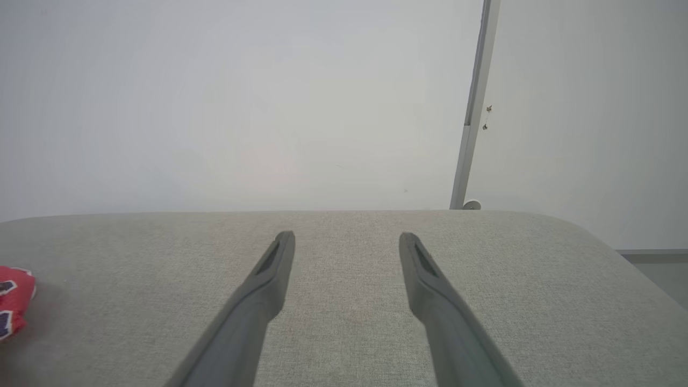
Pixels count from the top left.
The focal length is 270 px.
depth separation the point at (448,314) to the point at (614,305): 6.8 inches
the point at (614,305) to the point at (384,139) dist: 15.7 inches
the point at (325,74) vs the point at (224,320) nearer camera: the point at (224,320)
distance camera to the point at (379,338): 8.5 inches
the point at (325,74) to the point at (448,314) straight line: 18.9 inches
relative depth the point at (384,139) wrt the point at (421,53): 2.8 inches
